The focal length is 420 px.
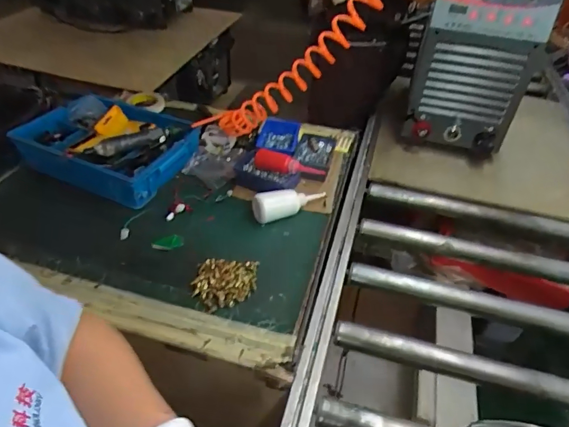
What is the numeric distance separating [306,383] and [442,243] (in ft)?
1.581

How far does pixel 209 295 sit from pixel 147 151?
1.475 ft

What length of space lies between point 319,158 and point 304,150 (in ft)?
0.144

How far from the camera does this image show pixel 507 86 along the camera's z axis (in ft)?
3.452

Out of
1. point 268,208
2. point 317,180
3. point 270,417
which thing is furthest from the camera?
point 317,180

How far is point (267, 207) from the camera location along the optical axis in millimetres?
939

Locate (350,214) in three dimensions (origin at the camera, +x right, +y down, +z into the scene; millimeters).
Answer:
(160, 3, 1024)

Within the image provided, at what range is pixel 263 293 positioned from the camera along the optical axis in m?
0.794

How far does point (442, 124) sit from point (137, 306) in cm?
88.8

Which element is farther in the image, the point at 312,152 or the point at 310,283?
the point at 312,152

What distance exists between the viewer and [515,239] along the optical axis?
1.107m

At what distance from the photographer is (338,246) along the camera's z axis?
0.914 metres

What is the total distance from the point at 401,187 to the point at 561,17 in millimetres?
1744

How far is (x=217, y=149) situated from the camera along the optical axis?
1142 millimetres

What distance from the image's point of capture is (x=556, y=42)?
6.263ft

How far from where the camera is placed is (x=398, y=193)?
108.2cm

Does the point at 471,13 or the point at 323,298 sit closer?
the point at 323,298

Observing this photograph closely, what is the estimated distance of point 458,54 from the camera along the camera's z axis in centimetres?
103.9

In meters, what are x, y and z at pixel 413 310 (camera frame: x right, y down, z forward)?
(0.399, 0.300, 1.318)

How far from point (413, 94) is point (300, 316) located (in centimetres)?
72.3

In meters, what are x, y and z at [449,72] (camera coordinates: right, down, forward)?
(0.424, -0.362, 1.082)

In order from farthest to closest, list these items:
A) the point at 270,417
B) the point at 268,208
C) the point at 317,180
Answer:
1. the point at 317,180
2. the point at 268,208
3. the point at 270,417

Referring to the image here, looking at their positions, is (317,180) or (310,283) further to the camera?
(317,180)
